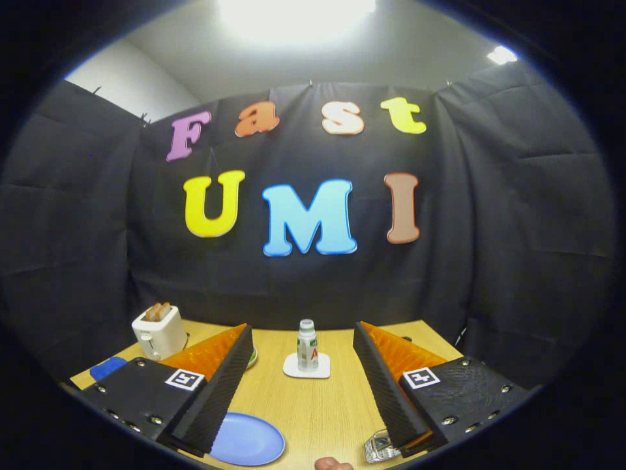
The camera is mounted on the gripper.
The estimated depth of the surface at (201,196) from the camera is 33 inches.
When the surface at (317,396) and the surface at (392,131) are compared by distance to the camera, the closer is the surface at (317,396).
The white toaster seen at (160,331) has a depth from the camera of 17 inches.
The estimated depth of the small white bottle seen at (306,344) from the camera is 19 inches.
In this image, the depth of the surface at (302,102) is roughly 33 inches.
From the lens, the surface at (272,328) is about 31 inches away.
The distance from the camera to the surface at (330,272) is 30 inches.
